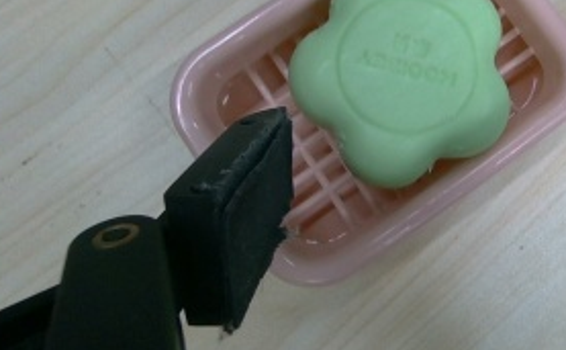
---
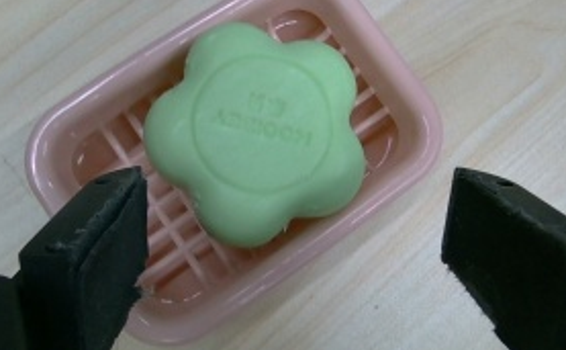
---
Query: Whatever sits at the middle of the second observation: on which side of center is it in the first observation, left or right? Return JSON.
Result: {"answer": "right"}
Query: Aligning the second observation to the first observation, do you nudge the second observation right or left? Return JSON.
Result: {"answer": "right"}
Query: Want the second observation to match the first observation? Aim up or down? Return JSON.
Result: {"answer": "down"}
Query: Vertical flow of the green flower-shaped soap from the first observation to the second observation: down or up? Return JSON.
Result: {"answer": "down"}
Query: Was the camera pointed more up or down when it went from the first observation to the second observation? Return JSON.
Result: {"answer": "up"}
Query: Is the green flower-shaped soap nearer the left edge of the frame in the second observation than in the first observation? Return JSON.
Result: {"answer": "yes"}
